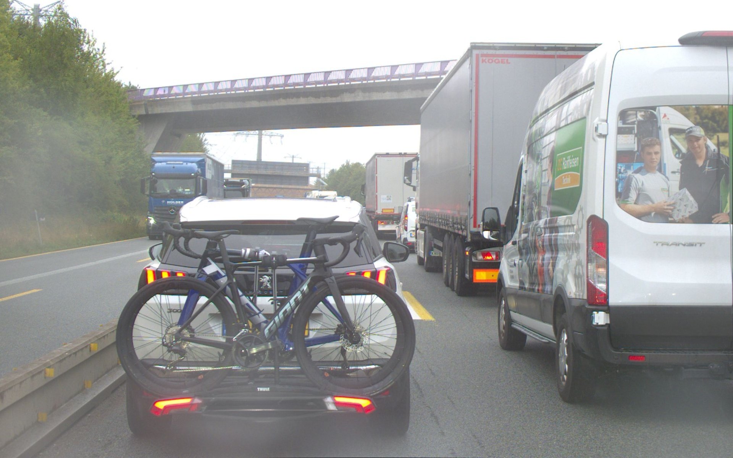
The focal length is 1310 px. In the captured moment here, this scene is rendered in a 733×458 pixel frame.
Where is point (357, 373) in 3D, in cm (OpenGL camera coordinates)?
(-4, -83, -736)

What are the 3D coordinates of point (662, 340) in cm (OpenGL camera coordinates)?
(198, -77, -867)

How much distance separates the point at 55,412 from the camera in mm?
8376

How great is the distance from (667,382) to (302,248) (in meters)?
3.47

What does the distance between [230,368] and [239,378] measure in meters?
0.09

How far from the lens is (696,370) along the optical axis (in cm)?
892

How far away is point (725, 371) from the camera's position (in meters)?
8.91

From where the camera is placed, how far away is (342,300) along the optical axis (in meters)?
7.19

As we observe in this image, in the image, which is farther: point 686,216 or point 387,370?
point 686,216

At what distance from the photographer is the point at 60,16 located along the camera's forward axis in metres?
65.1

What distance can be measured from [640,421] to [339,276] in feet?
9.61

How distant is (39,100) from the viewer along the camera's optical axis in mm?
54366

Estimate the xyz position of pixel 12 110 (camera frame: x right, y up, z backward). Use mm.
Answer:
(-14193, 4567, -52828)

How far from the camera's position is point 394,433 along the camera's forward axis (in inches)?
290

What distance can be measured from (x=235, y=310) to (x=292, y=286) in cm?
35

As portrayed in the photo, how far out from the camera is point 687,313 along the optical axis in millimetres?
8971

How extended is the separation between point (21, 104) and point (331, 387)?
161 ft

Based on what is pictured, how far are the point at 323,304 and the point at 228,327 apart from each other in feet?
2.37

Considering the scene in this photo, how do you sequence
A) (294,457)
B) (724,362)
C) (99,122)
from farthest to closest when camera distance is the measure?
(99,122), (724,362), (294,457)

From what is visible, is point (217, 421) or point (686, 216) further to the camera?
point (686, 216)

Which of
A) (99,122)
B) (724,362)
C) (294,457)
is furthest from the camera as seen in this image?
(99,122)

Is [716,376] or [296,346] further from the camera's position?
[716,376]

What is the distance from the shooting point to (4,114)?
2085 inches
